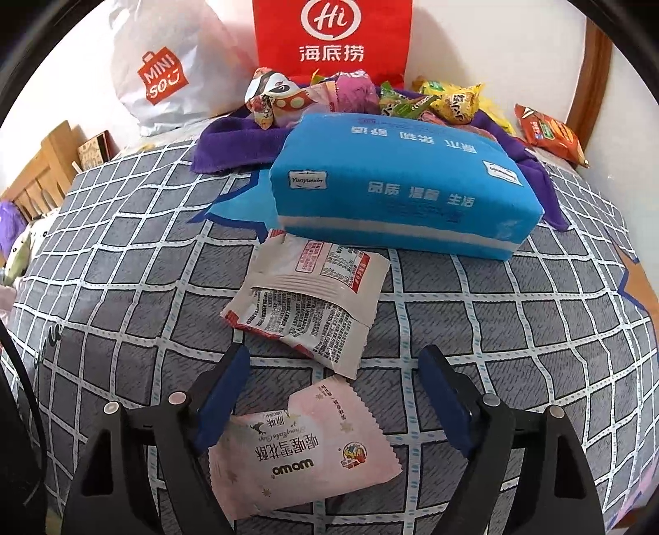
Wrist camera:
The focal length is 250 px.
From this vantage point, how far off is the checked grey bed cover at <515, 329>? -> I'd say 12.3cm.
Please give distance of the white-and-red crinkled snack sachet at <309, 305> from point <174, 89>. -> Around 42.0cm.
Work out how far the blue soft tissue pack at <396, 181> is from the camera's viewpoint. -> Roughly 11.2cm from the viewpoint.
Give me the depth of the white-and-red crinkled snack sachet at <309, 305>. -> Looks like 11.7cm.
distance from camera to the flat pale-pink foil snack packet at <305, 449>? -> Roughly 8.4cm from the viewpoint.
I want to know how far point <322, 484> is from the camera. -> Somewhere near 7.5cm.
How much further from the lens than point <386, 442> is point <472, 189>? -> Just about 2.2cm.
